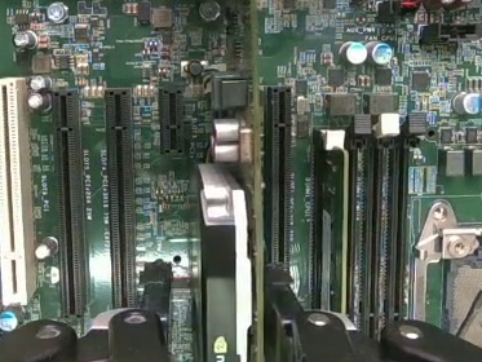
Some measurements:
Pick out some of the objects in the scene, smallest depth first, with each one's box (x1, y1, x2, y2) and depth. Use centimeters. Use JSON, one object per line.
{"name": "black PCIe slot", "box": [159, 88, 185, 156], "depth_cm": 19.4}
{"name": "black PCIe slot", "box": [264, 87, 292, 266], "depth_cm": 19.6}
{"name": "black PCIe slot", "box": [105, 89, 136, 308], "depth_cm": 19.7}
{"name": "black PCIe slot", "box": [53, 89, 87, 315], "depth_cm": 20.0}

